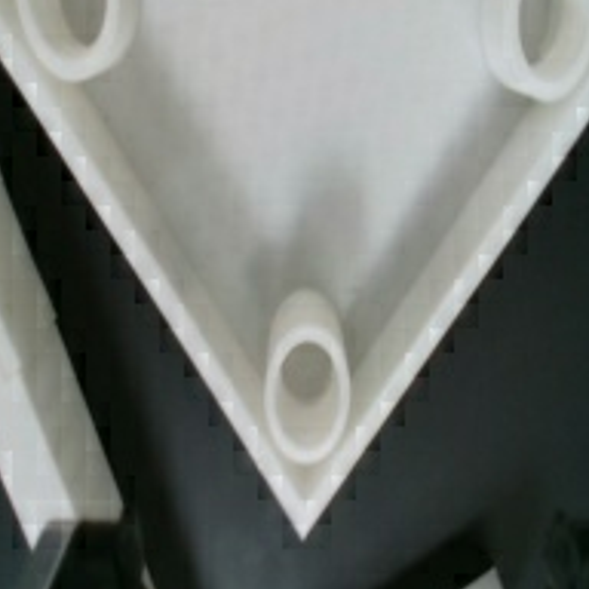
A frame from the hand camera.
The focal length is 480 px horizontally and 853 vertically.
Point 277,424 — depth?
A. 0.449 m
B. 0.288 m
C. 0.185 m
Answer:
C.
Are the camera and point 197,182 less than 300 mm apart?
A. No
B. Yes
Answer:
B.
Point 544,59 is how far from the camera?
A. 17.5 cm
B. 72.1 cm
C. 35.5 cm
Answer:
A.
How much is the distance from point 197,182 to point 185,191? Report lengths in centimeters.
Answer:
0.5 cm
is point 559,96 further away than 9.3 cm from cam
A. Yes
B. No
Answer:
A.
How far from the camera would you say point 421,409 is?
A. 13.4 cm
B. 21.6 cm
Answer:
B.
